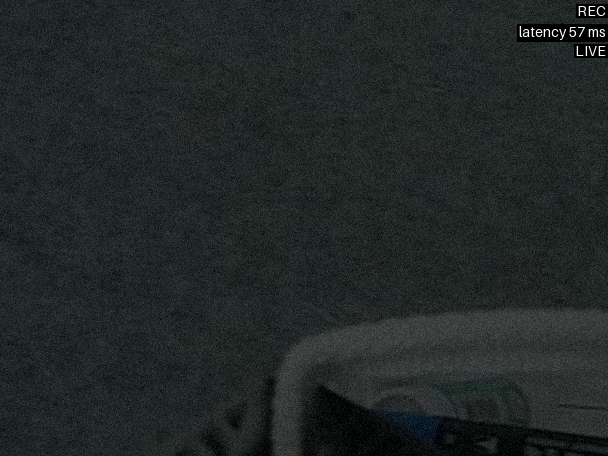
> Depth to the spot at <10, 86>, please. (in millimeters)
Maybe 357 mm.
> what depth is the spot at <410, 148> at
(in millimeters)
It's 353 mm away.
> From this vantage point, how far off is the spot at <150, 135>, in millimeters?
Estimated at 350 mm.
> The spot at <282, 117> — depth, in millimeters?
It's about 357 mm away.
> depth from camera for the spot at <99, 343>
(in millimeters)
I'd estimate 308 mm.
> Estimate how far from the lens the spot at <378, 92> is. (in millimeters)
Around 365 mm.
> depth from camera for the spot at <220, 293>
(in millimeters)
The camera is 319 mm from the spot at <220, 293>.
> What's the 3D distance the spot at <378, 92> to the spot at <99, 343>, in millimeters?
Roughly 134 mm in a straight line.
